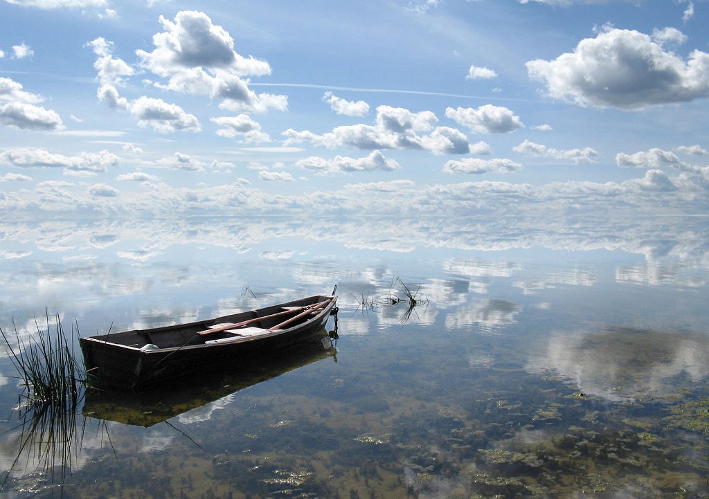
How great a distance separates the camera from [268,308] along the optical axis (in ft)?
56.2

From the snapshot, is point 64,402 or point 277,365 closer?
point 64,402

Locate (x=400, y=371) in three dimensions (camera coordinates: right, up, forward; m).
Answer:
(1.17, -3.09, 12.95)

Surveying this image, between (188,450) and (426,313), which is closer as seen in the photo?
(188,450)

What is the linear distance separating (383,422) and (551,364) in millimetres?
5874

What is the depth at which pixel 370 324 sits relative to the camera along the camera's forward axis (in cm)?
1844

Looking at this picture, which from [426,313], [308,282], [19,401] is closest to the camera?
[19,401]

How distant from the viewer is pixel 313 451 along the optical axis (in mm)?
8609

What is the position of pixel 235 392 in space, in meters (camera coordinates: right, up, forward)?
(-2.69, -3.21, 11.50)

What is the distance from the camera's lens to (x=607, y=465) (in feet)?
26.3

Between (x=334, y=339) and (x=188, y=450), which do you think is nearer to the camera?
(x=188, y=450)

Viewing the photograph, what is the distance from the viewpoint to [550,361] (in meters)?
13.7

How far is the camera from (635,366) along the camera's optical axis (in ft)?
42.9

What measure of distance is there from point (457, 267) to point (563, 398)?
24901mm

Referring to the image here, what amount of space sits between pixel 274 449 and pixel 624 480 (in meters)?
5.49

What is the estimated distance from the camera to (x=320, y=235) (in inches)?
3123

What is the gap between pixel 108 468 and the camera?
26.4 ft

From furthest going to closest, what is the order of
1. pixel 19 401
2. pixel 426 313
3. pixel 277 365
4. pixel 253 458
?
pixel 426 313 → pixel 277 365 → pixel 19 401 → pixel 253 458

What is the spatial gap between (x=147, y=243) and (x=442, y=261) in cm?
3826

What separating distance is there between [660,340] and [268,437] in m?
13.0

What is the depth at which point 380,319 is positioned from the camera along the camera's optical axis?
19203mm

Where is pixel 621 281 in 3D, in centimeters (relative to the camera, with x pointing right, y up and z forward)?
(1520, -181, 2905)

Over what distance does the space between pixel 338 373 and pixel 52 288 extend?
19.0 metres
